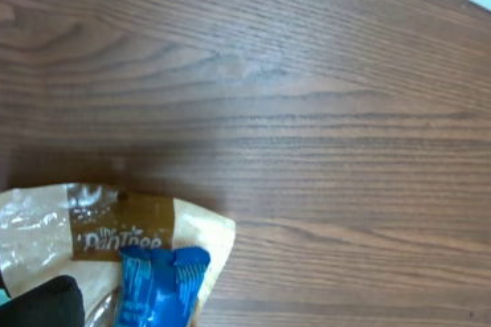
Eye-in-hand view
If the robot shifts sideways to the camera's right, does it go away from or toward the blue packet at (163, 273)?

away from

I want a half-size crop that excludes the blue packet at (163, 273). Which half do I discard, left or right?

left

